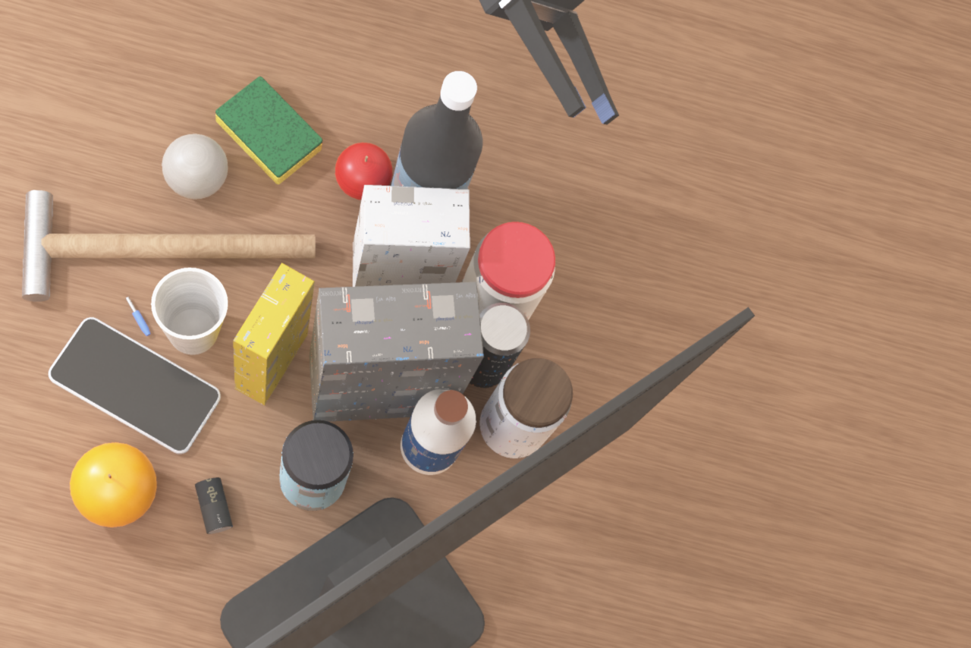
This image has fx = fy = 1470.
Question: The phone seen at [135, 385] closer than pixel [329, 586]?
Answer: no

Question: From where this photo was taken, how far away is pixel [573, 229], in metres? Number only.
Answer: 1.59

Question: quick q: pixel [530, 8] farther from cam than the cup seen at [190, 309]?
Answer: no

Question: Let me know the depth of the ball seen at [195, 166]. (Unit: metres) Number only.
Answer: 1.48

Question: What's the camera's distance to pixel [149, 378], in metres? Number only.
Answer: 1.47

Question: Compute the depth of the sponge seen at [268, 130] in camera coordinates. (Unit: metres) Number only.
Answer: 1.55

